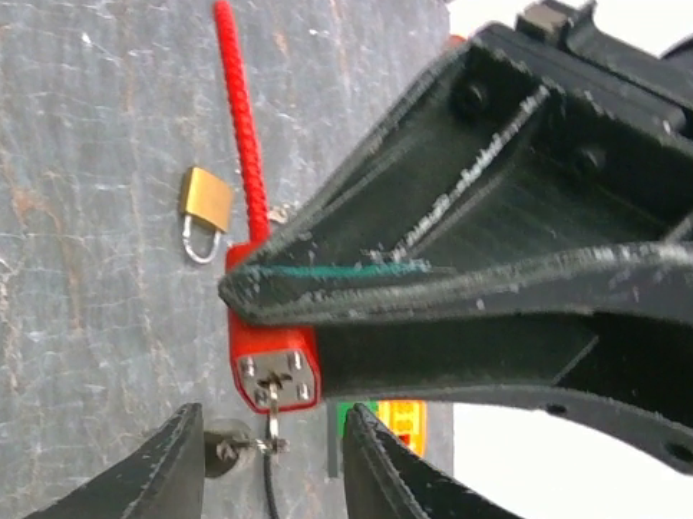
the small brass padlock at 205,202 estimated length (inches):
2
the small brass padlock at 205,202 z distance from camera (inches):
15
